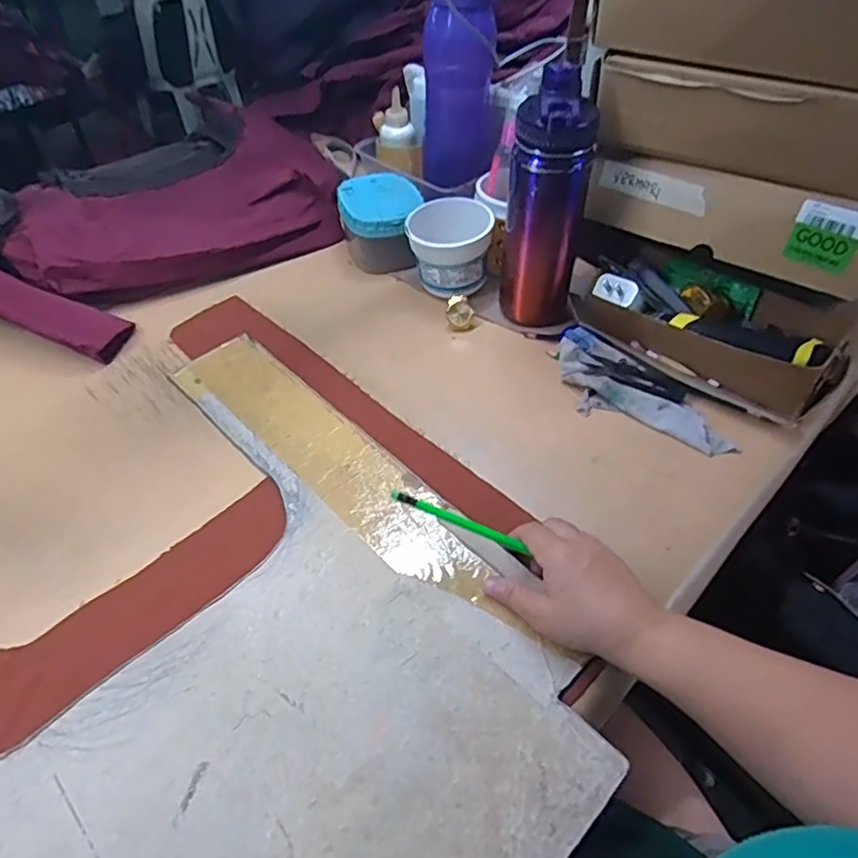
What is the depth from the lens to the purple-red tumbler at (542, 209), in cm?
59.6
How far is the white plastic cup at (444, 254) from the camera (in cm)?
67.8
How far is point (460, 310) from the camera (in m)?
0.64
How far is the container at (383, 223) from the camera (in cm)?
73.4
